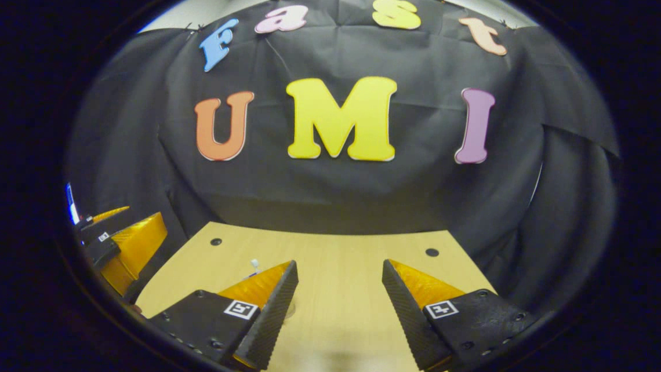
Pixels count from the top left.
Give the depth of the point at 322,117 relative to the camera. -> 557 mm
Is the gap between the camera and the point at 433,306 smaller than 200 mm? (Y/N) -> Y
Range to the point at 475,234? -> 634 mm
